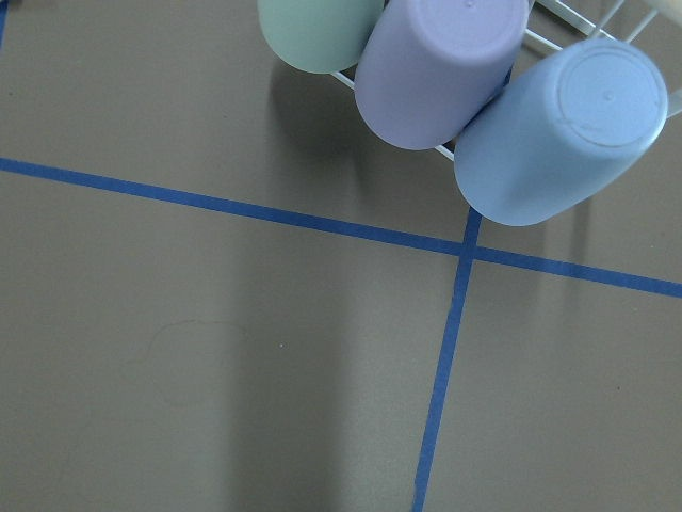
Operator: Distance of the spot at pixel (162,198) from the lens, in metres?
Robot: The camera is 0.383 metres from the spot at pixel (162,198).
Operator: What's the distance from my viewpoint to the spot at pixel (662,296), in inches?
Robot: About 13.8 inches from the camera.
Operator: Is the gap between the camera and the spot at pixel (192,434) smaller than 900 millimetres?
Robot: Yes
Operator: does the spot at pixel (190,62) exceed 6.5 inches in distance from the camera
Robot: Yes
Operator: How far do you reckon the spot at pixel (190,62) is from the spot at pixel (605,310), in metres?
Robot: Around 0.361 metres, point to point.
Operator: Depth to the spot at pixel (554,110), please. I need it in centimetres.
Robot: It's about 20.3 centimetres away.
